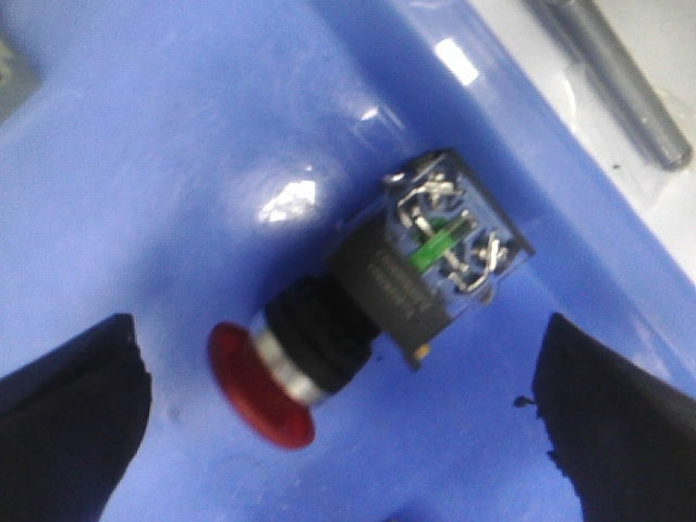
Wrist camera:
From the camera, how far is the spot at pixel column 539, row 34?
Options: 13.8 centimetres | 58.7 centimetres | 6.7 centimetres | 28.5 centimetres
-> 13.8 centimetres
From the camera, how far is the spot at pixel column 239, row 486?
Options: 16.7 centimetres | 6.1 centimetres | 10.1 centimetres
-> 16.7 centimetres
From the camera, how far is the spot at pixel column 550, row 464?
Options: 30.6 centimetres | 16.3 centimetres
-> 16.3 centimetres
